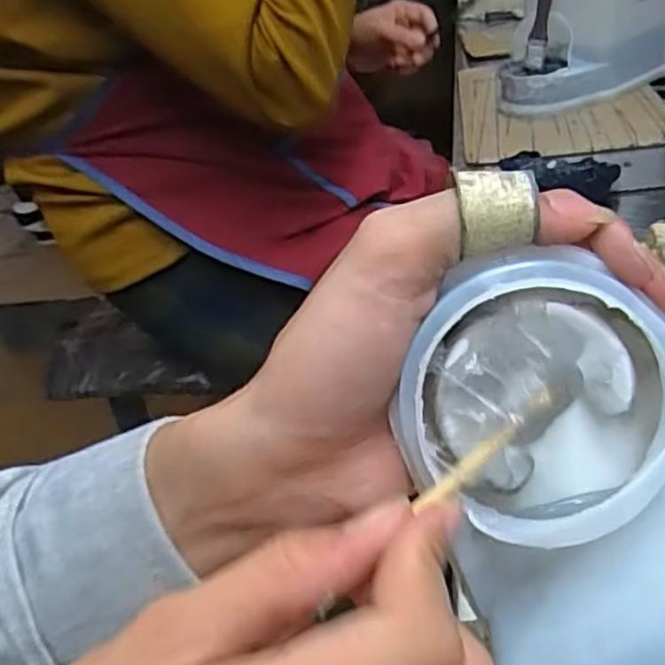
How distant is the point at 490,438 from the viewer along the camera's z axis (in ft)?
0.566

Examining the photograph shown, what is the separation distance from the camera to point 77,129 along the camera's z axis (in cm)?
58.3

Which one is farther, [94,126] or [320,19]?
[94,126]

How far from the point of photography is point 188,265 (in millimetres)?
600

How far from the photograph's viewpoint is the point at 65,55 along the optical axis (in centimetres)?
54.2

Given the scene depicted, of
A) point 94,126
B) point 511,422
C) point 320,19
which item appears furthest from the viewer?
point 94,126

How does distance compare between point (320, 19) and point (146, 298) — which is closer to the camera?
point (320, 19)

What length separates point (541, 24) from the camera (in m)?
0.792

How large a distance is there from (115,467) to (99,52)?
410 mm

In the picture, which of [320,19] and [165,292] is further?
[165,292]

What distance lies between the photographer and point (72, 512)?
0.773ft

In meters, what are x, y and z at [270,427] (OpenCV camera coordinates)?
(-0.014, 0.024, 0.188)

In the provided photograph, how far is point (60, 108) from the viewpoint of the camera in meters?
0.561

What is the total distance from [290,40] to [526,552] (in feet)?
1.223

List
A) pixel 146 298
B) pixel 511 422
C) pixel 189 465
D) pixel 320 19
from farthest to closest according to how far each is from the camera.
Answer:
1. pixel 146 298
2. pixel 320 19
3. pixel 189 465
4. pixel 511 422

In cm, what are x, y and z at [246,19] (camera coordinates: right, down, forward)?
(-4.9, -19.5, 45.3)

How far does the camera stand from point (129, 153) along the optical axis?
582 millimetres

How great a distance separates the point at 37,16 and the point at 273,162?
182 mm

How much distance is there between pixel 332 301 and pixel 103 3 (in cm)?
39.6

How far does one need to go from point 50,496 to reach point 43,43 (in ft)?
1.296

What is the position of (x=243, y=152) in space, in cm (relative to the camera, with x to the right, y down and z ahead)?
(-6.6, -14.7, 59.3)

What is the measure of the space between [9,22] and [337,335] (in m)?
0.444

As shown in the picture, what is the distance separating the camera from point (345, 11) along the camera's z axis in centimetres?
50.3
